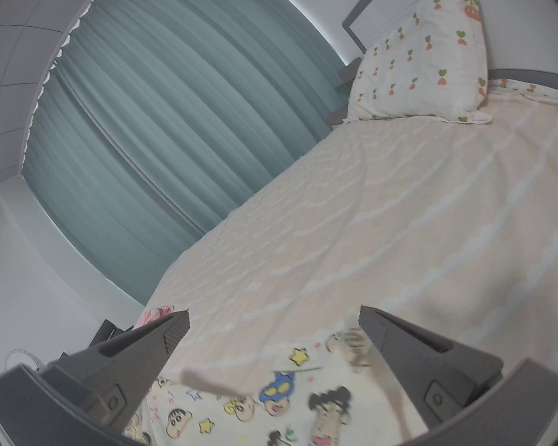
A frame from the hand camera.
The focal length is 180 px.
The scene depth at the spot at (216, 338) is 0.315 m.
Looking at the spot at (322, 328) and the spot at (258, 140), the one further back is the spot at (258, 140).
The spot at (218, 104) sits 1.071 m from the camera.
Given the spot at (245, 224) and the spot at (145, 250), the farther one from the lens is the spot at (145, 250).
In camera coordinates, the spot at (272, 98) has a depth of 1.081 m.
